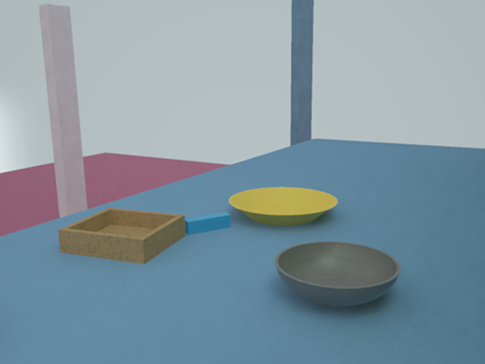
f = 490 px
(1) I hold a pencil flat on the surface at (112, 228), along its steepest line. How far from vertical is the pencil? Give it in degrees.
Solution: 89
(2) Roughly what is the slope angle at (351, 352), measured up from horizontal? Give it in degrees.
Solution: 0
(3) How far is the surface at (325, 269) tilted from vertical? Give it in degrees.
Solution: 58
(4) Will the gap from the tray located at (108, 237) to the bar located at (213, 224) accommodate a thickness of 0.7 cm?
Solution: No.
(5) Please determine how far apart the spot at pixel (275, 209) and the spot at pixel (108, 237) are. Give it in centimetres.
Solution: 26.8
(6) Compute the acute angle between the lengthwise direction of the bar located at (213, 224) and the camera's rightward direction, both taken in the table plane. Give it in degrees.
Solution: 30
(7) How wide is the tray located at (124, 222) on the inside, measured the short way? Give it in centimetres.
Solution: 8.5
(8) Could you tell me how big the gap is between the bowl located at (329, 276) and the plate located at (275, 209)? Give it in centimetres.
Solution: 12.1
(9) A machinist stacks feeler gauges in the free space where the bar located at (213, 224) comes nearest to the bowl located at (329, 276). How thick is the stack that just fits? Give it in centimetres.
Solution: 17.2
